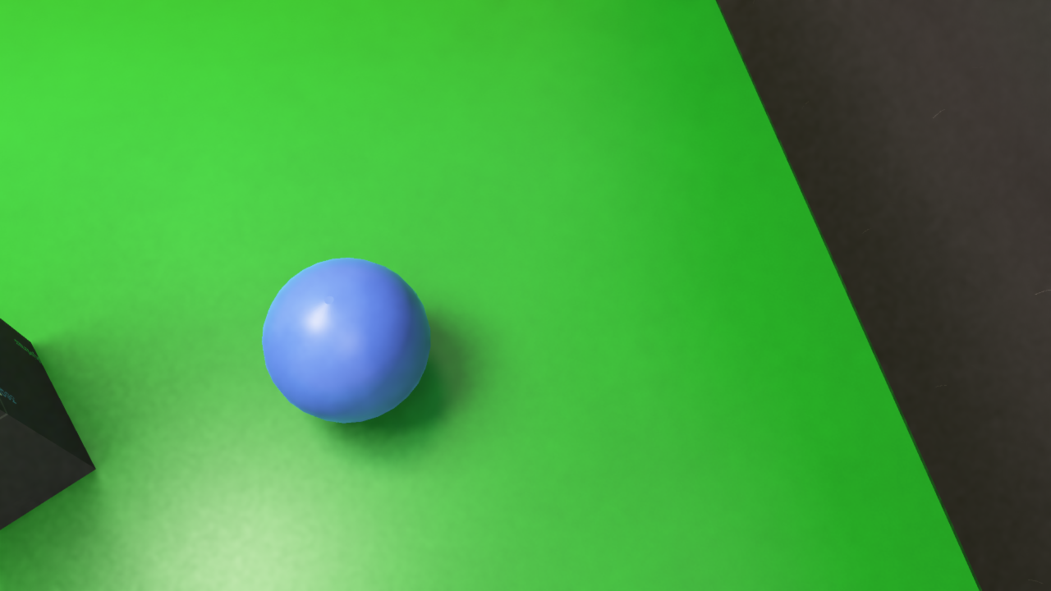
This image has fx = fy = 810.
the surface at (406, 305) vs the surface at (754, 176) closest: surface at (406, 305)
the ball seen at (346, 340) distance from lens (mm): 252
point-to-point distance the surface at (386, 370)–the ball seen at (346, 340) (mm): 17
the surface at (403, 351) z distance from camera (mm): 262
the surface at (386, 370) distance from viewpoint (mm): 258
